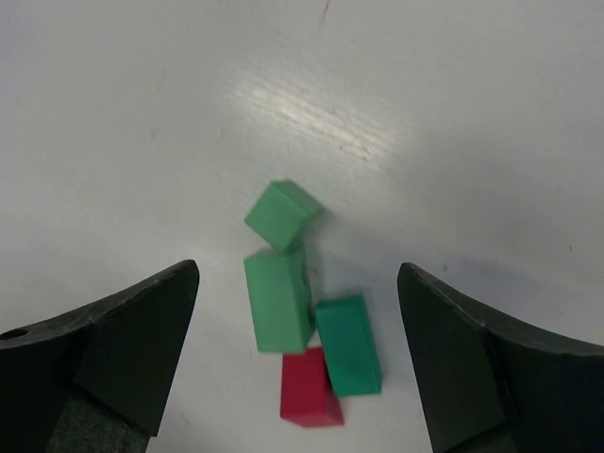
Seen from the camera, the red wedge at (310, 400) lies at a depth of 22.3 centimeters.
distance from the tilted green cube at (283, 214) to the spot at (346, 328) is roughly 7.7 centimeters
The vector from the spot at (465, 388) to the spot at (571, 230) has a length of 15.4 centimeters.
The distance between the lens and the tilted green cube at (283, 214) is 20.4 centimeters.
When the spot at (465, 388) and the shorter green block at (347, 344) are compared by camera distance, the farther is the shorter green block at (347, 344).
